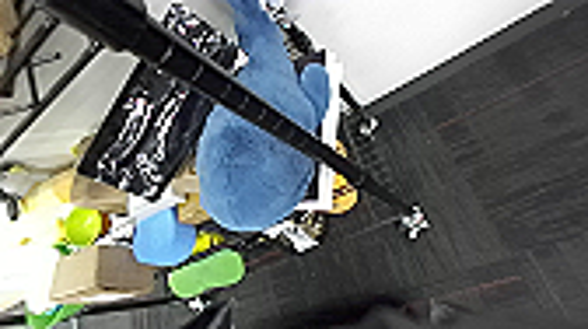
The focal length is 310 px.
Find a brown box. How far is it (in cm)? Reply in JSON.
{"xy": [99, 274], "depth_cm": 59.9}
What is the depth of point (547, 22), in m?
0.916
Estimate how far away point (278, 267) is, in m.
1.181
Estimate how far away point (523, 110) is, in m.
0.896
